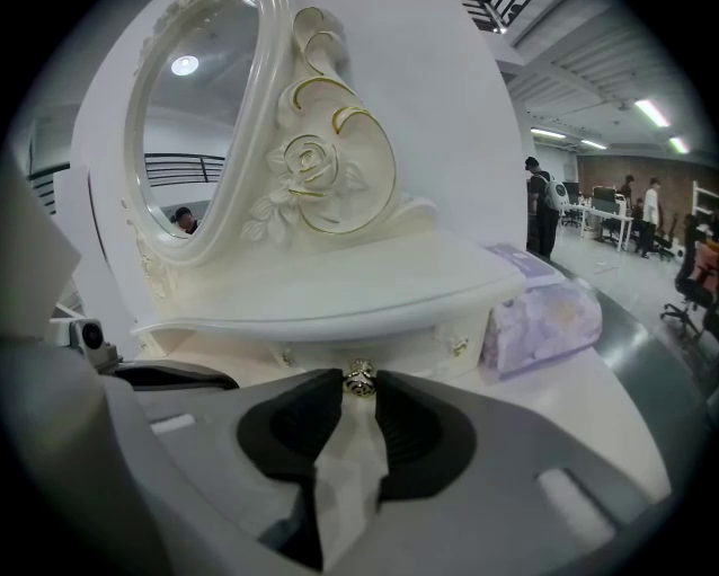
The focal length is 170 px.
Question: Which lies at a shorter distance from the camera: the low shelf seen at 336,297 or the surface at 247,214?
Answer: low shelf seen at 336,297

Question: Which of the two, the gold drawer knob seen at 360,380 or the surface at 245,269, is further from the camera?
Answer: surface at 245,269

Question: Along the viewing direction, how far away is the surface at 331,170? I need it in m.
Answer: 0.143

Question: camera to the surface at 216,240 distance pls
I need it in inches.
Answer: 8.0

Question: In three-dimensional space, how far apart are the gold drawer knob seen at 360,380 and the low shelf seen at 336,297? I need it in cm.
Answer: 5.7

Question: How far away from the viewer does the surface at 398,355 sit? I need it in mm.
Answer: 109

